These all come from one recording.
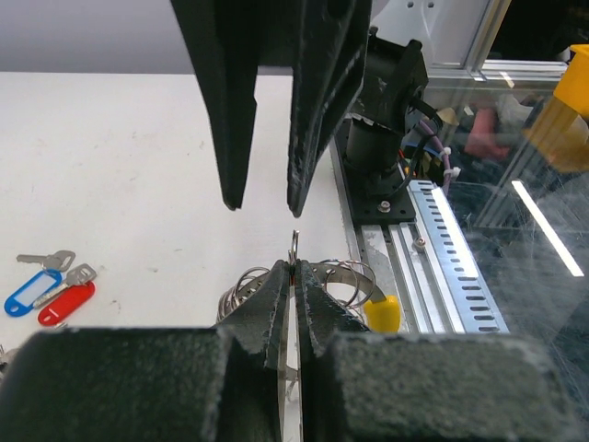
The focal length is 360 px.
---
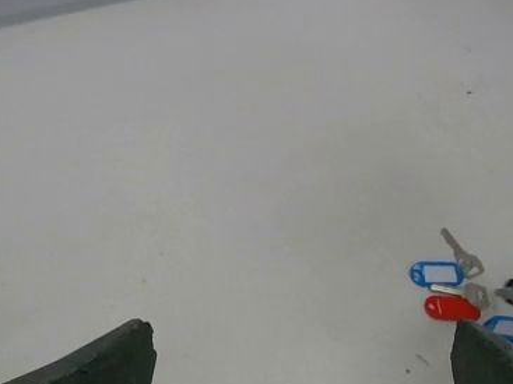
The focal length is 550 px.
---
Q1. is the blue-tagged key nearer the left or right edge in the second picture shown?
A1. right

